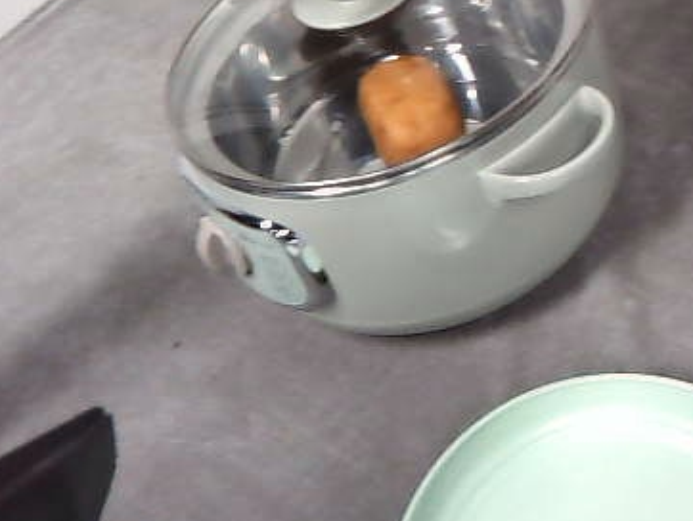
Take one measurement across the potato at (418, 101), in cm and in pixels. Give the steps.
True size ≈ 5.3 cm
Edge pixels: (366, 122), (452, 88)
Size in pixels = sqrt((452 - 366)^2 + (122 - 88)^2) = 92 px
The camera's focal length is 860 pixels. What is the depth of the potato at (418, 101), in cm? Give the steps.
Depth = focal length * true size / size in pixels = 860 * 5.3 / 92 = 49.5 cm
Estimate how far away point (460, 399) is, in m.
0.47
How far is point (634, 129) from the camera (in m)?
0.56
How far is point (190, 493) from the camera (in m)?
0.47
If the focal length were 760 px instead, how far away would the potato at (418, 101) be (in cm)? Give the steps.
Depth = focal length * true size / size in pixels = 760 * 5.3 / 92 = 43.8 cm
